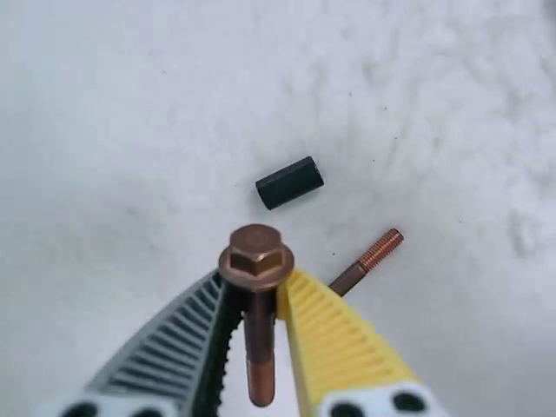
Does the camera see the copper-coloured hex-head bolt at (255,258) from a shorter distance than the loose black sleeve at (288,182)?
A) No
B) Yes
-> B
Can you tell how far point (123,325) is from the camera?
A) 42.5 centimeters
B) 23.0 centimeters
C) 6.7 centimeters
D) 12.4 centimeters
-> B
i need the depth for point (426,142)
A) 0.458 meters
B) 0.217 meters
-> B
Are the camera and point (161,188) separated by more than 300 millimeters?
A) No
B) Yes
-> A
